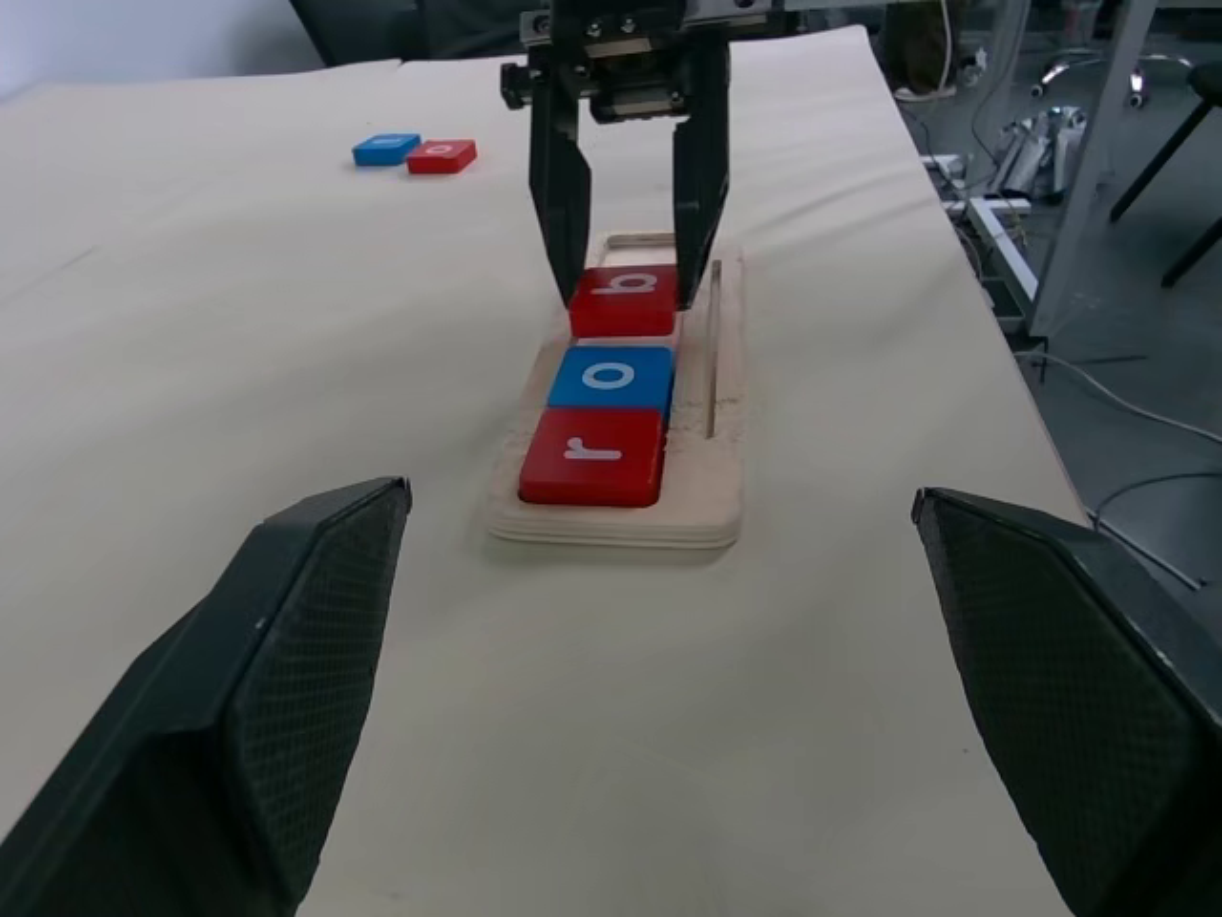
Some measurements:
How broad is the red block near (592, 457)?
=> About 33 mm
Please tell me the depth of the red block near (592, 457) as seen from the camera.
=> About 183 mm
